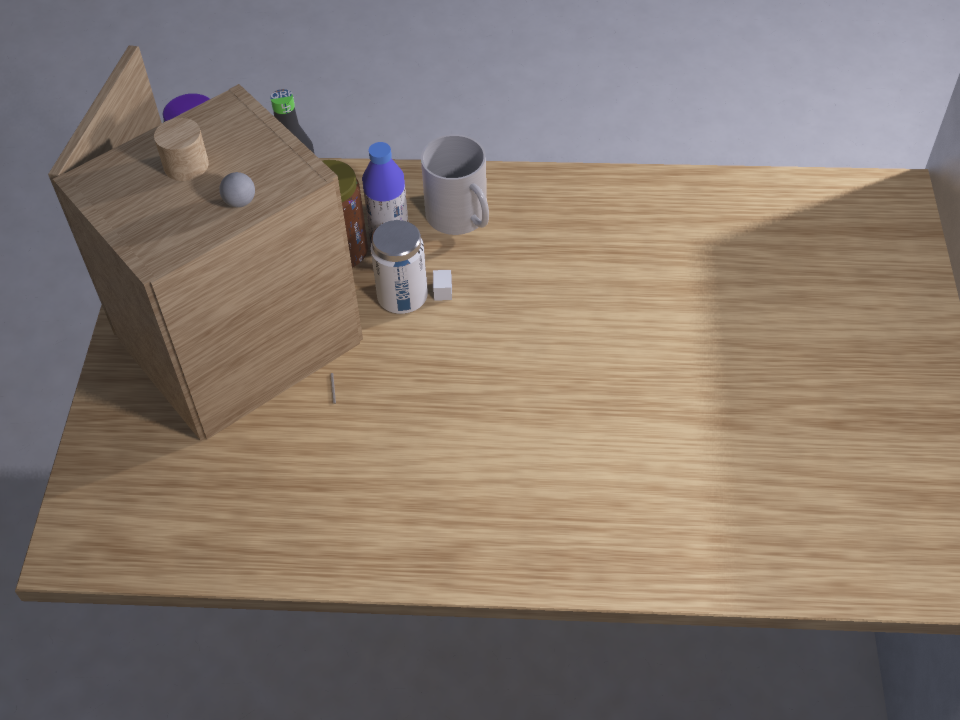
- Guess how far the spot at pixel (657, 42) is from the lens. (Unit: m) No need to be exact.
= 3.0
- Depth-wise, the jar at (399, 266) or the cylinder at (181, 149): which comes first?
= cylinder
- Would you say the mug at (455, 195) sits under 3.1 m away from the camera?
= Yes
- Please compute the straight-line distance between the spot at pixel (189, 265) and the jar at (399, 266). (Unit: m) No need to be exact.
= 0.3
- distance from camera to the bottle at (383, 188) (m)? No need to be exact.
= 1.7
